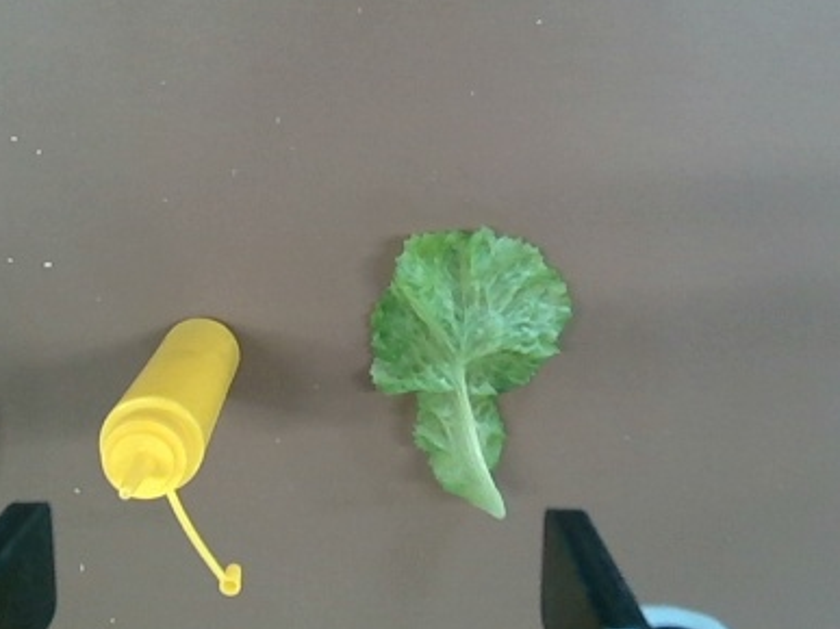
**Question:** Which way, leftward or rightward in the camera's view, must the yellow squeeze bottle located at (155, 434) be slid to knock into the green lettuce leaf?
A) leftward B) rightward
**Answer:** B)

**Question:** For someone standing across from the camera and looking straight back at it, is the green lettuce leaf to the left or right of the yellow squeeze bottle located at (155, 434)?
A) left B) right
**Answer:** A)

